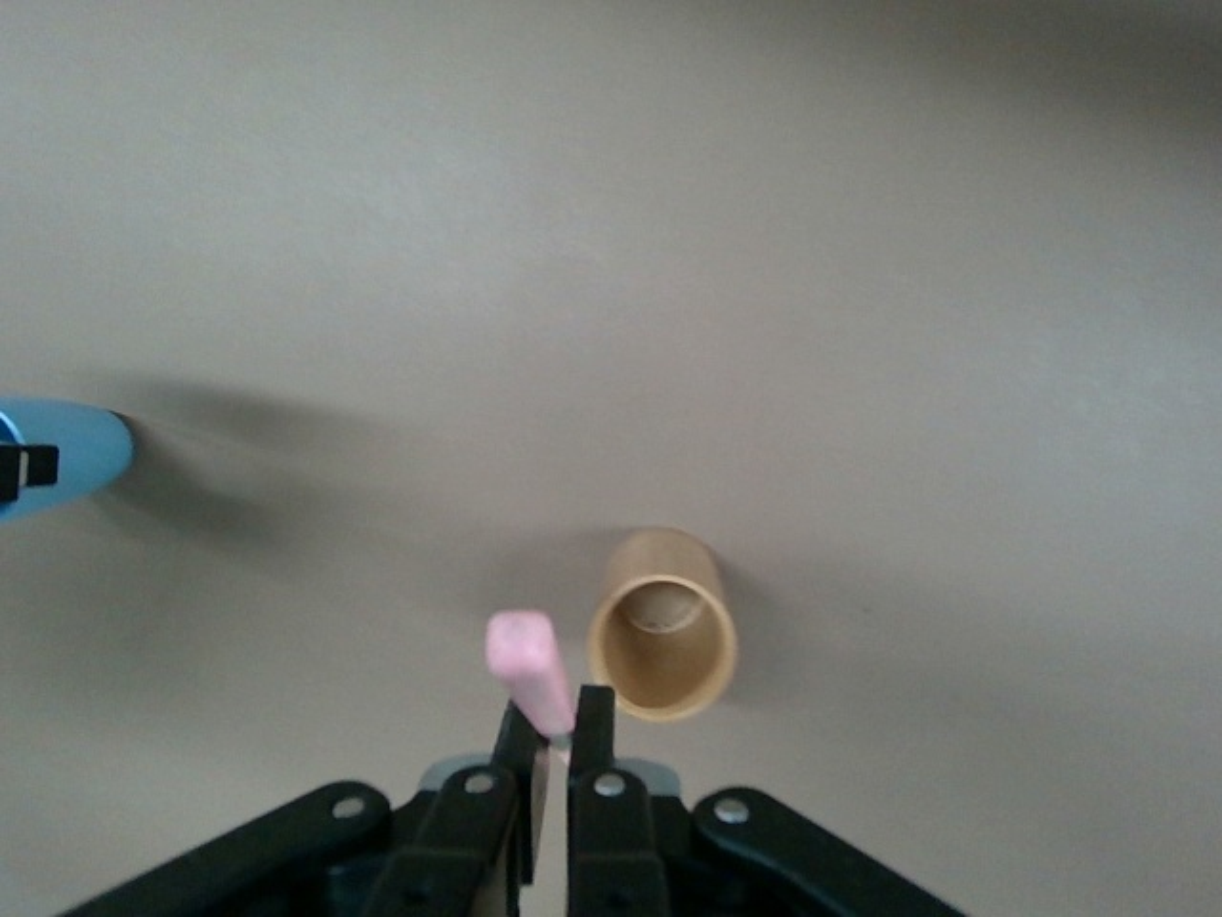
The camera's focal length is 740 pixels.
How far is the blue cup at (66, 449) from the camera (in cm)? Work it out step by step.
True size: about 6.7 cm
Opposite edges: (66, 402), (66, 501)
Size in the image = 501 - 402 = 99 px
Depth = focal length * true size / size in the image = 740 * 6.7 / 99 = 50.1 cm
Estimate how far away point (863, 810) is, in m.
0.540
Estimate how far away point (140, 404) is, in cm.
53.2
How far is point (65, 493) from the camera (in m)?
0.470
